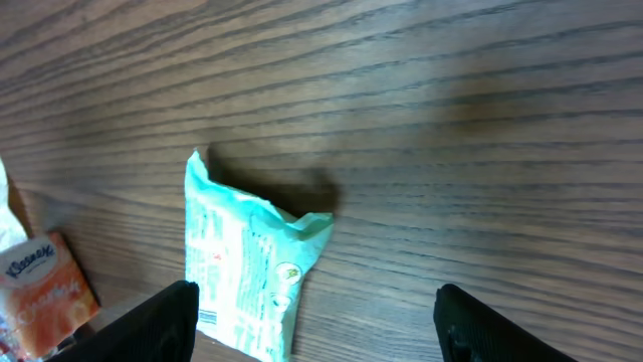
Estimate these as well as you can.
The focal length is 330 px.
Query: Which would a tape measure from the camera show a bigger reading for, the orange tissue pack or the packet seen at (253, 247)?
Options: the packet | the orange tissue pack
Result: the orange tissue pack
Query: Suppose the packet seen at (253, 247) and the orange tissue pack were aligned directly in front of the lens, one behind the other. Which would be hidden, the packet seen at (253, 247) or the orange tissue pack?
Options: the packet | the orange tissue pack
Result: the orange tissue pack
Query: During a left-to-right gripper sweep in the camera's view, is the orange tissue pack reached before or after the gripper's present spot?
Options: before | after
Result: before
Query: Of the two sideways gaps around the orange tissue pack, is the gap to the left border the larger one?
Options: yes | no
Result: no
